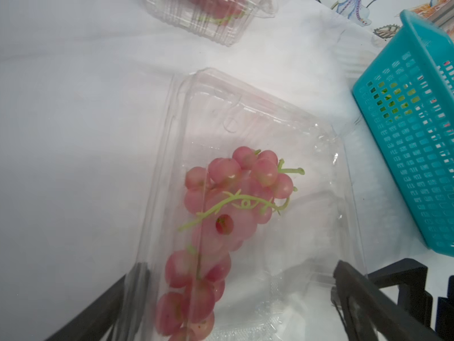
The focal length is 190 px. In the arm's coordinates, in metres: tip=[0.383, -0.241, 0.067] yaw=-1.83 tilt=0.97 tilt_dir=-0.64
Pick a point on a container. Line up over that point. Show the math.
Container: pixel (273, 303)
Where the gripper would land: (208, 267)
Error right in the picture ≈ 0.055 m
Error up in the picture ≈ -0.026 m
Picture right, in the arm's axes = (cos(yaw), sin(yaw)) = (cos(-1.83), sin(-1.83)) = (-0.256, -0.967)
Picture up, in the arm's axes = (-sin(yaw), cos(yaw)) = (0.967, -0.256)
Move = error right × picture right + error up × picture up = 0.055 × (-0.256, -0.967) + (-0.026) × (0.967, -0.256) = (-0.039, -0.047) m
Goal = tip + move = (0.383, -0.241) + (-0.039, -0.047) = (0.344, -0.288) m
Length of the move = √((-0.039)² + (-0.047)²) = 0.061 m
Lined up already (within 0.02 m)? 0.061 ≥ 0.02, so no
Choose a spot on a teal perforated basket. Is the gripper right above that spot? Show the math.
Teal perforated basket: pixel (443, 140)
Where the gripper would land: (208, 267)
Error right in the picture ≈ 0.267 m
Error up in the picture ≈ 0.129 m
Picture right, in the arm's axes = (cos(yaw), sin(yaw)) = (cos(-1.83), sin(-1.83)) = (-0.256, -0.967)
Picture up, in the arm's axes = (-sin(yaw), cos(yaw)) = (0.967, -0.256)
Move = error right × picture right + error up × picture up = 0.267 × (-0.256, -0.967) + 0.129 × (0.967, -0.256) = (0.056, -0.291) m
Goal = tip + move = (0.383, -0.241) + (0.056, -0.291) = (0.439, -0.532) m
Length of the move = √(0.056² + (-0.291)²) = 0.296 m
Lined up (within 0.02 m)? 0.296 ≥ 0.02, so no
